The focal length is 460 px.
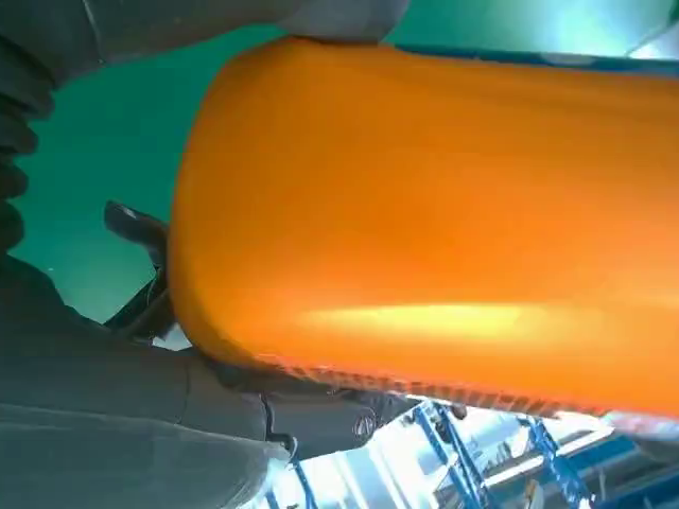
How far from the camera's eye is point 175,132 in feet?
1.027

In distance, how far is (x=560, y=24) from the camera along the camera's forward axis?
0.397 meters

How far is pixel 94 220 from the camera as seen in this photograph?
1.168ft

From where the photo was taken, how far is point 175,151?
1.078 feet

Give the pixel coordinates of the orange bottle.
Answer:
(502, 224)

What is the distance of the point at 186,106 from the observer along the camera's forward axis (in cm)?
29.8

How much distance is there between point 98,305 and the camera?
0.468 m

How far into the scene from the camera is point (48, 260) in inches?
14.67
